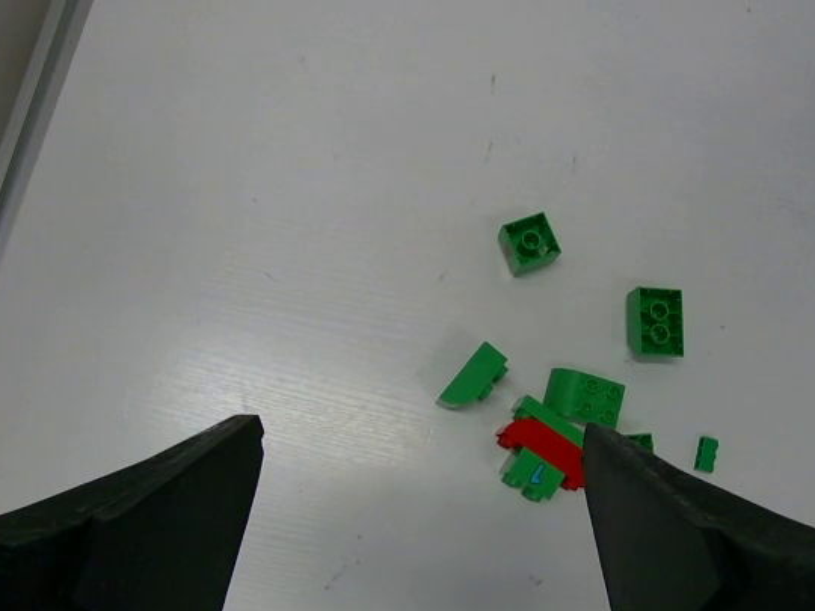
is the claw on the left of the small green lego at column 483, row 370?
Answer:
yes
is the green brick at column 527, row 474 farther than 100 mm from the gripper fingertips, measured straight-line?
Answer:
yes
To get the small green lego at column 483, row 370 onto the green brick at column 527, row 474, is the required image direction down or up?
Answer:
down
